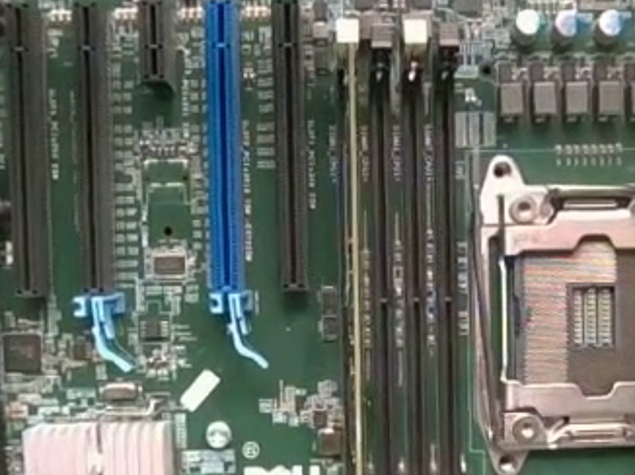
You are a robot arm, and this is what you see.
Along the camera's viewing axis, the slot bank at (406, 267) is 240 mm out.
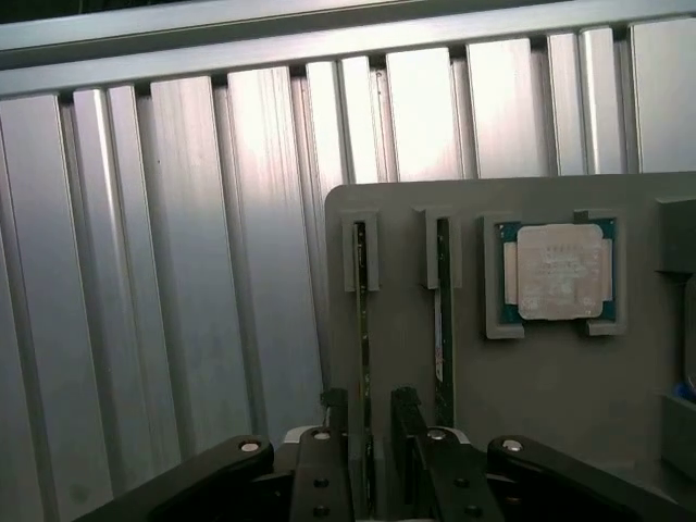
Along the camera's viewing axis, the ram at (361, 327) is 190 mm out.
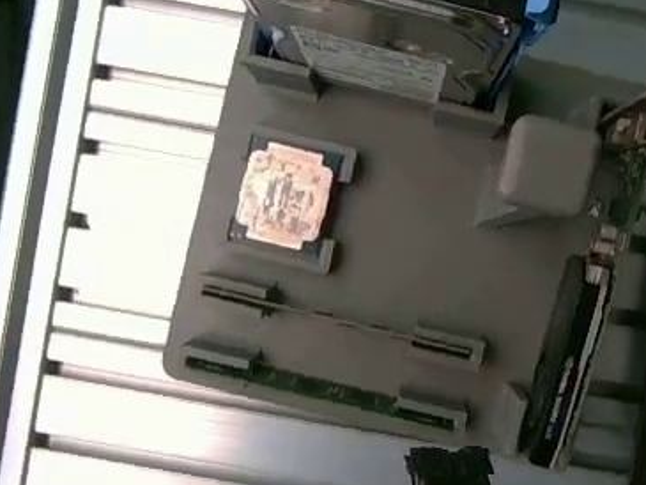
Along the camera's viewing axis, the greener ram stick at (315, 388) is 347 mm out.
